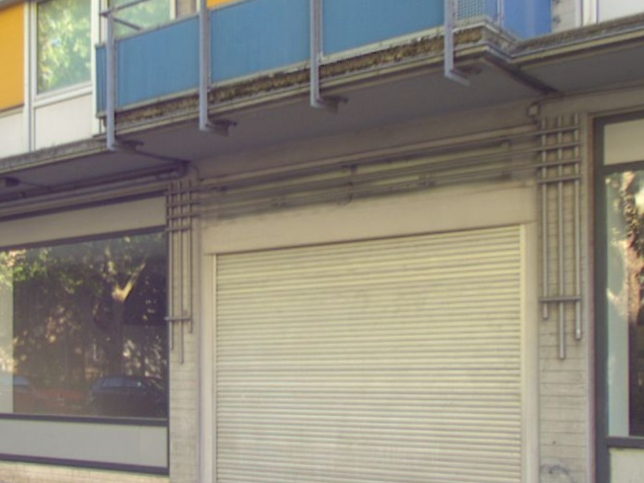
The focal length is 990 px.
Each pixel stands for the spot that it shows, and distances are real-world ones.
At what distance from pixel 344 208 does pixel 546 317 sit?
2193 mm

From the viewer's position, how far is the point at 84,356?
19.7 meters

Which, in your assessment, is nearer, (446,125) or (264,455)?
(446,125)

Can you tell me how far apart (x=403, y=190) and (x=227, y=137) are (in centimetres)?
173

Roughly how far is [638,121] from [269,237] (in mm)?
3532

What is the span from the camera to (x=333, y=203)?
31.7 feet

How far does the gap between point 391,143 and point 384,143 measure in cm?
6

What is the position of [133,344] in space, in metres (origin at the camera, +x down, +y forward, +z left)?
(2.13, 20.95, 4.05)

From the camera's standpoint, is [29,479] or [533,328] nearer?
[533,328]

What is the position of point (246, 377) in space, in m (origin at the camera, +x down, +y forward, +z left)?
(1.34, 10.02, 0.77)

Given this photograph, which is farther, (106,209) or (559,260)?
(106,209)

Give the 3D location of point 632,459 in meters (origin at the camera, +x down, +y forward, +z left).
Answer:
(1.67, 8.06, -2.38)

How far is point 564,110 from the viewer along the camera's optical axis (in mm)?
8556

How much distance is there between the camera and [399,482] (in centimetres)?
906

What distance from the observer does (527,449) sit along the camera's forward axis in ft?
27.8

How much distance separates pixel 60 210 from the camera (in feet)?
38.4

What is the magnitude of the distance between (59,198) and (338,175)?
3.70 meters

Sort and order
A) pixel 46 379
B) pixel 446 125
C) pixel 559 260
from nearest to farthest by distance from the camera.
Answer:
1. pixel 559 260
2. pixel 446 125
3. pixel 46 379

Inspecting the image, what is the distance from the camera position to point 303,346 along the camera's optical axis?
9712 mm

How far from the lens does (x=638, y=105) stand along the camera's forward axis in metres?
8.35

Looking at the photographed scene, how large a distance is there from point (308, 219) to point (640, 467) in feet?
12.1

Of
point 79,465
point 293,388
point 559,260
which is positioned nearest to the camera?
point 559,260

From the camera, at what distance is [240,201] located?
10309 mm
